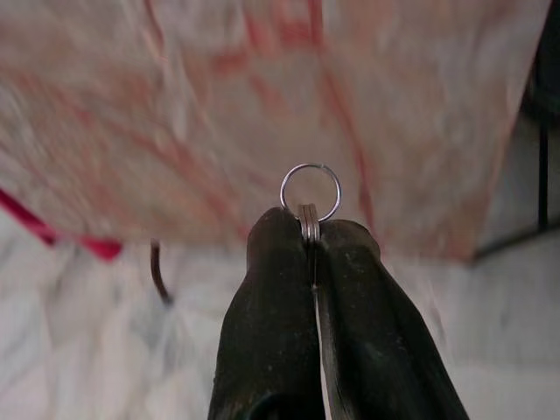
Question: Estimate the distance between the camera and the point at <287, 40>.
Answer: 31.5 cm

Question: Is the distance from the camera to the point at <538, 307> greater than the distance to the point at <179, 298>? Answer yes or no.
Answer: No

Question: Please report the distance between the lens and the point at <513, 99>.
Answer: 30.7 cm

Question: I'm checking: the point at <273, 253> further than 4 cm from the camera? Answer yes or no.
Answer: Yes

Question: How much is the distance from the point at <287, 40> to the point at <538, 307>?
Answer: 82.6 cm

Question: So how far away from us is the point at <327, 106> in this picture?
Answer: 36.1 cm

Question: does the point at <416, 184> exceed 80 cm in distance from the camera
Answer yes or no.
Answer: No

